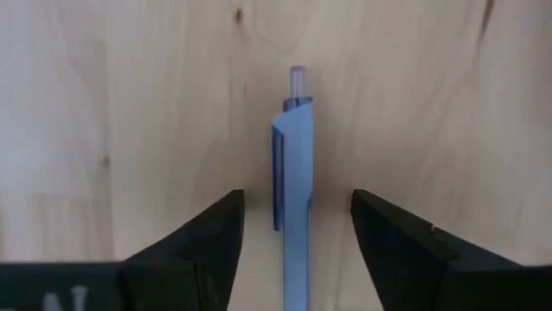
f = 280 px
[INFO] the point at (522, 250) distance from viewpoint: 4.2in.
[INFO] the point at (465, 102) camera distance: 3.9in.
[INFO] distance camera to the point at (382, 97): 3.9in.
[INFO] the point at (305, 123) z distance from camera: 3.9in.
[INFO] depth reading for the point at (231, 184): 4.3in.
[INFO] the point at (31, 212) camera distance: 4.5in.
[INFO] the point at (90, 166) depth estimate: 4.3in.
